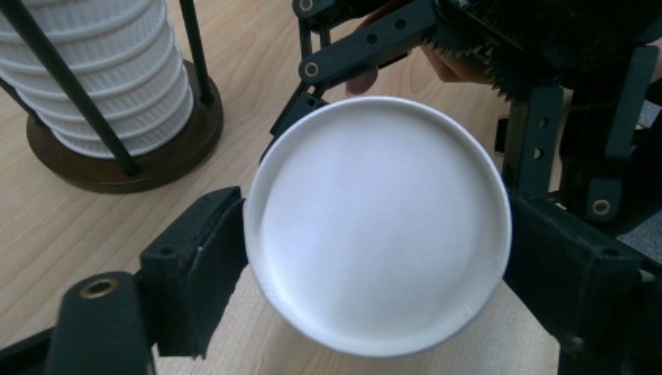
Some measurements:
What gripper opening do I need for the paper cup at pixel column 378, row 213?
0.054 m
Kindly provide the distance between the dark round holder at pixel column 97, row 175 and the dark rod holder at pixel column 21, row 27.
0.090 m
Which is closest to the camera between the dark rod holder at pixel column 21, row 27 and the dark round holder at pixel column 97, row 175?
the dark rod holder
